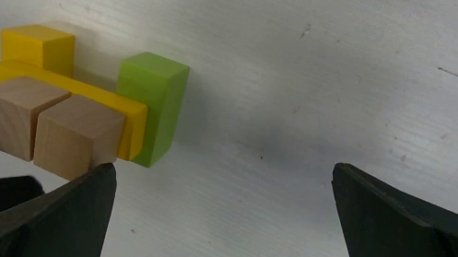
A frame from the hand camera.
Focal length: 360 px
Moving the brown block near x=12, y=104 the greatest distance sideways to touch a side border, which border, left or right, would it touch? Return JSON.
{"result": "right"}
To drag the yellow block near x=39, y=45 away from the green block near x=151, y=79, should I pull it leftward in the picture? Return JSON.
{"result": "yes"}
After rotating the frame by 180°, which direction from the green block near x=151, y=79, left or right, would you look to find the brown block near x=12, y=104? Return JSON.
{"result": "right"}
